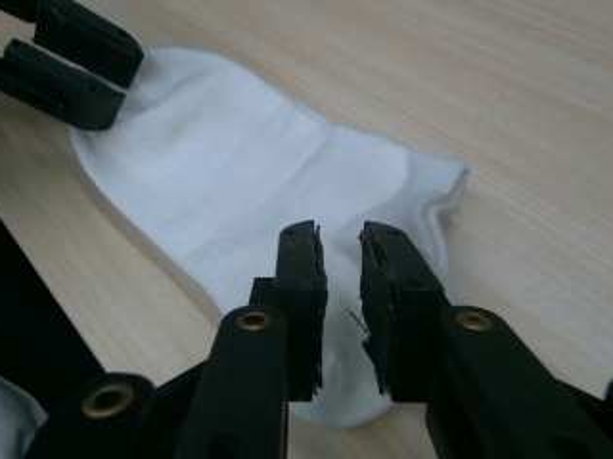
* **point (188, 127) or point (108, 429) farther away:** point (188, 127)
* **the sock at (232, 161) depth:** 17.3 centimetres
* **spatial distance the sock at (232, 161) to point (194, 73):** 5.2 centimetres
